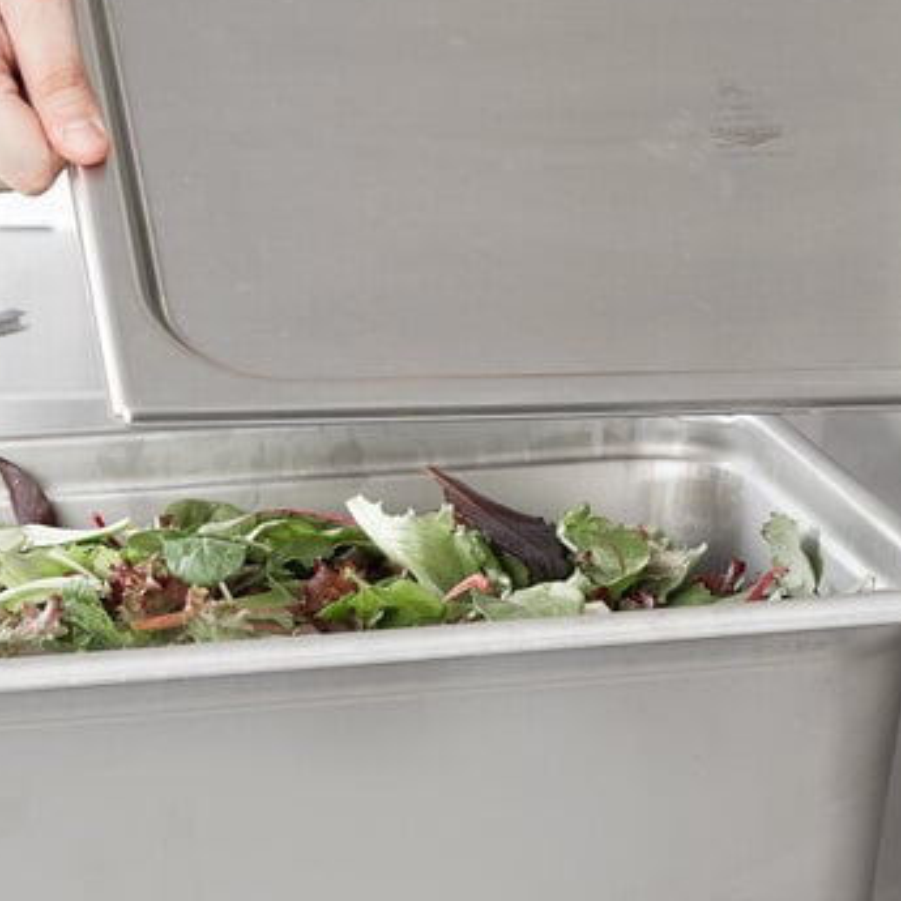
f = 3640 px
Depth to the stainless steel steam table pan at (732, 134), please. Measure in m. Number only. 1.45
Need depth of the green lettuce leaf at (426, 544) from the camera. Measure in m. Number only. 1.44
